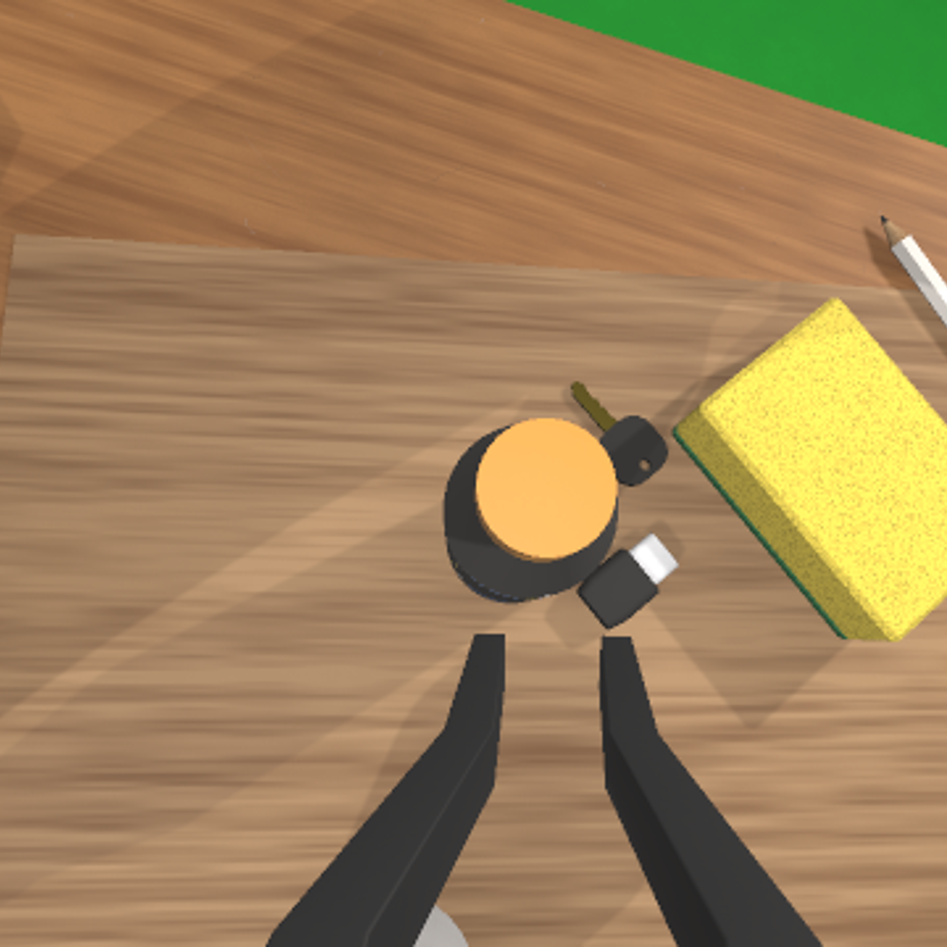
offset to the bottle, gripper frame:
Left 0.2 inches / up 0.3 inches / forward 1.7 inches.
the sponge at (848, 477) left-right relation to gripper:
Right.
side offset from the gripper to the plug:
Right 0.9 inches.
end effector aim correction toward point (614, 243):
Right 0.8 inches / up 1.7 inches.
